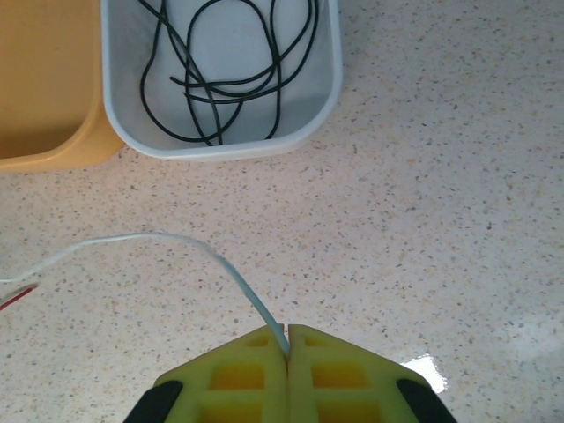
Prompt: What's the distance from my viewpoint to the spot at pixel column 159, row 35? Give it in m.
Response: Somewhere near 0.301 meters.

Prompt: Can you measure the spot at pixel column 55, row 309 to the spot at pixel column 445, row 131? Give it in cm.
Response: Roughly 35.8 centimeters in a straight line.

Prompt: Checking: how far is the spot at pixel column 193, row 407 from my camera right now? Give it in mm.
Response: Roughly 57 millimeters.

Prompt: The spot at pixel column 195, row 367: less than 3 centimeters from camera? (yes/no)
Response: no

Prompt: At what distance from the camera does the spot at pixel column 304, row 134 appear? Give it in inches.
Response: Its depth is about 8.6 inches.

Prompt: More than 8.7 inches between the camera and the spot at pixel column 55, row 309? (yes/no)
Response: yes

